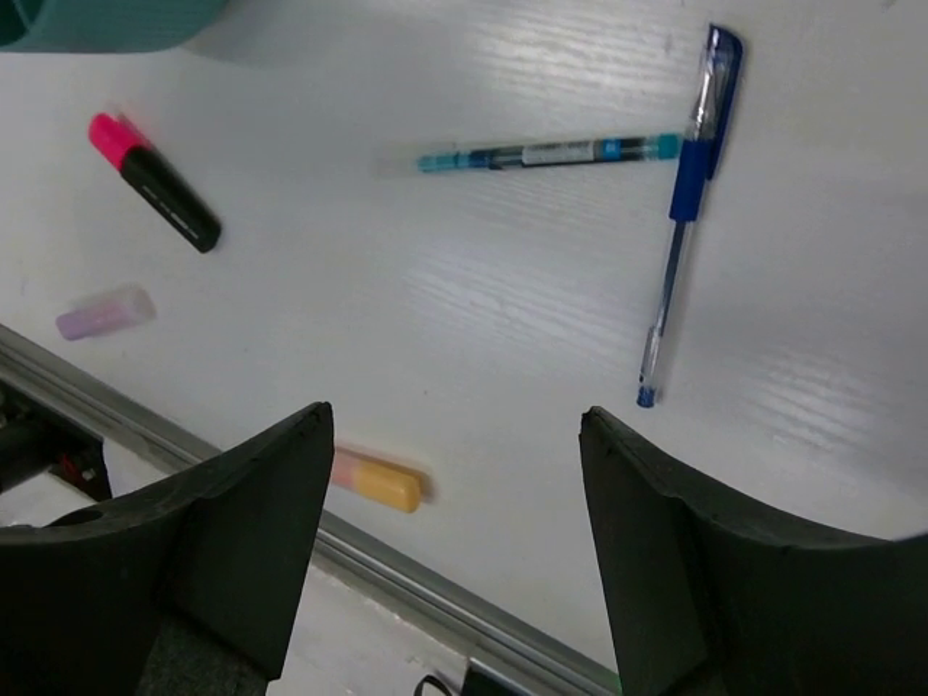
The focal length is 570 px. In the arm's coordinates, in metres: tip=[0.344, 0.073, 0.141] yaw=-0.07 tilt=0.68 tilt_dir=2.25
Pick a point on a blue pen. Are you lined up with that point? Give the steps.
Blue pen: pixel (722, 57)
Going straight down, the gripper lands at: (601, 292)
Error right in the picture ≈ 0.038 m
Error up in the picture ≈ 0.091 m
Picture right, in the arm's axes = (cos(yaw), sin(yaw)) = (cos(-0.07), sin(-0.07)) = (0.998, -0.070)
Picture up, in the arm's axes = (-sin(yaw), cos(yaw)) = (0.070, 0.998)
Move = error right × picture right + error up × picture up = 0.038 × (0.998, -0.070) + 0.091 × (0.070, 0.998) = (0.044, 0.088) m
New position = tip + move = (0.344, 0.073) + (0.044, 0.088) = (0.388, 0.161) m
Length of the move = √(0.044² + 0.088²) = 0.098 m
Lined up (within 0.02 m)? 0.098 ≥ 0.02, so no
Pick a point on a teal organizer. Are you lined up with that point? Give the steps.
Teal organizer: pixel (34, 25)
Going straight down, the gripper lands at: (601, 292)
Error right in the picture ≈ -0.203 m
Error up in the picture ≈ 0.104 m
Picture right, in the arm's axes = (cos(yaw), sin(yaw)) = (cos(-0.07), sin(-0.07)) = (0.998, -0.070)
Picture up, in the arm's axes = (-sin(yaw), cos(yaw)) = (0.070, 0.998)
Move = error right × picture right + error up × picture up = -0.203 × (0.998, -0.070) + 0.104 × (0.070, 0.998) = (-0.195, 0.118) m
New position = tip + move = (0.344, 0.073) + (-0.195, 0.118) = (0.149, 0.191) m
Length of the move = √((-0.195)² + 0.118²) = 0.228 m
Lined up (within 0.02 m)? 0.228 ≥ 0.02, so no
